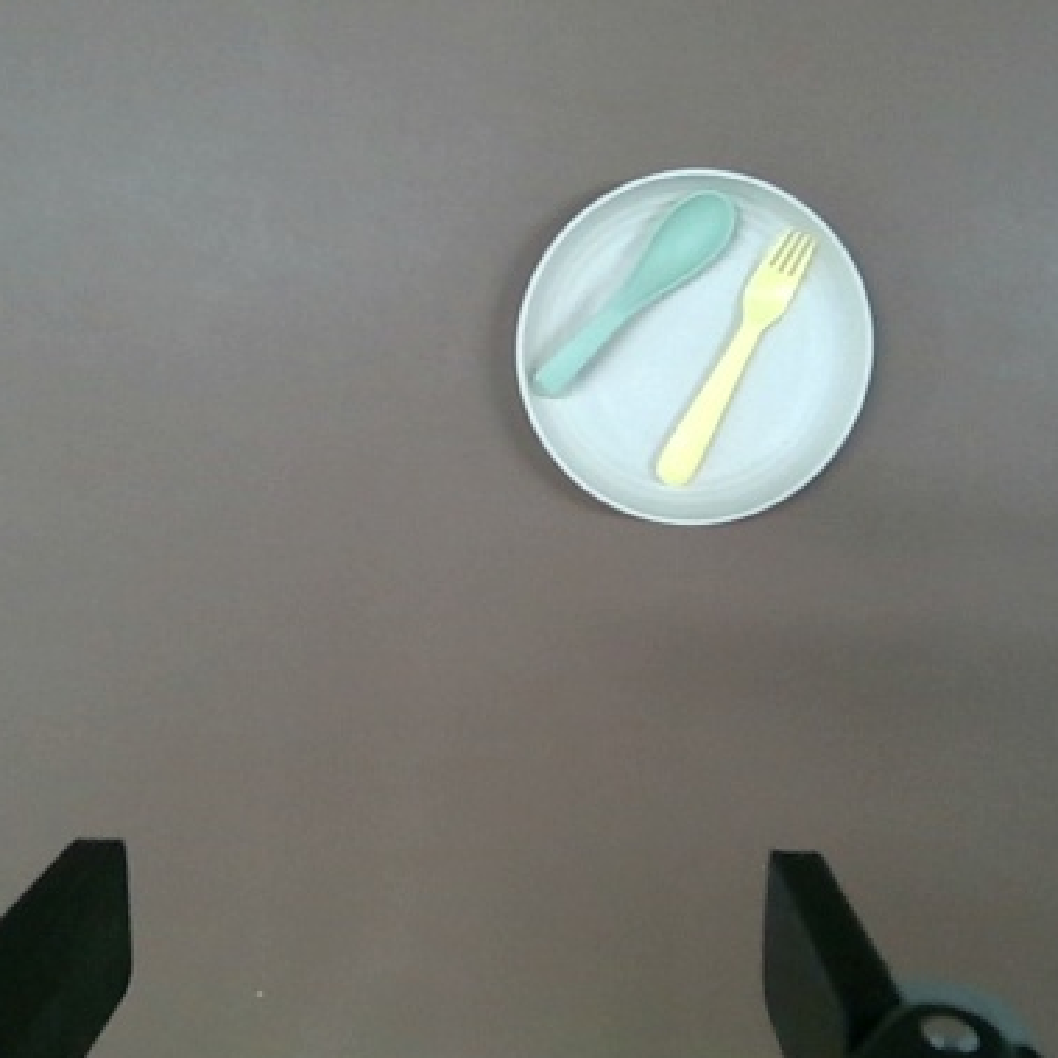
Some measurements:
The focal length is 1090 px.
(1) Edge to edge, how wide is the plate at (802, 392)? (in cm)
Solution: Looks like 20.2 cm.
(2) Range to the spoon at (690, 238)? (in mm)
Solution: The spoon at (690, 238) sits about 610 mm away.
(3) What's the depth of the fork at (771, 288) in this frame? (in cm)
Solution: Maybe 61.6 cm.
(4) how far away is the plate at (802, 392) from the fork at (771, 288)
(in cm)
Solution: Somewhere around 6.2 cm.
